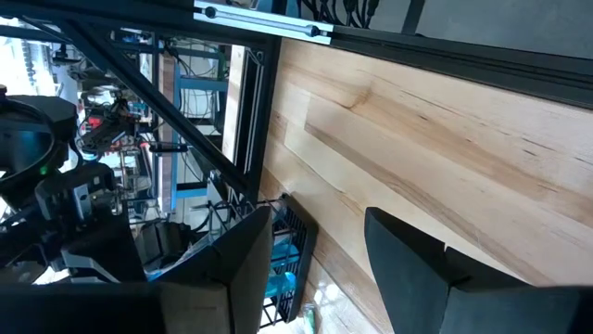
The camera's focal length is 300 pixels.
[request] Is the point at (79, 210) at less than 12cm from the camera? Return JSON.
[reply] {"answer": false}
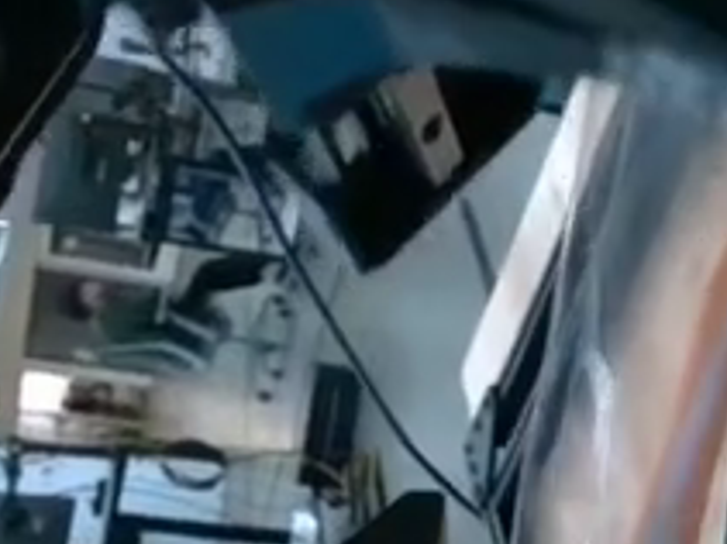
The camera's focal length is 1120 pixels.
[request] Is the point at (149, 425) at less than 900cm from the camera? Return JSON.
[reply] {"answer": true}
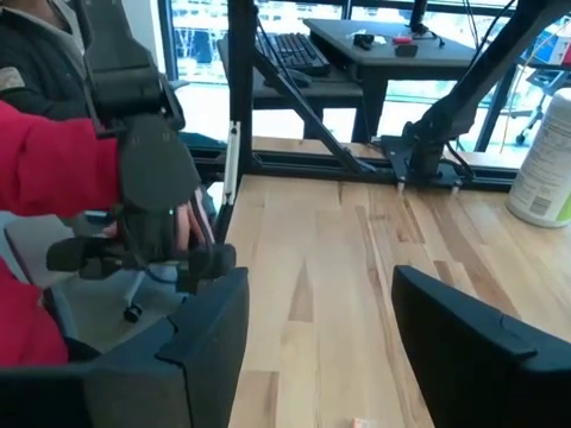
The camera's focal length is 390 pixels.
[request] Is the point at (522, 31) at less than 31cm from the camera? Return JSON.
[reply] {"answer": false}
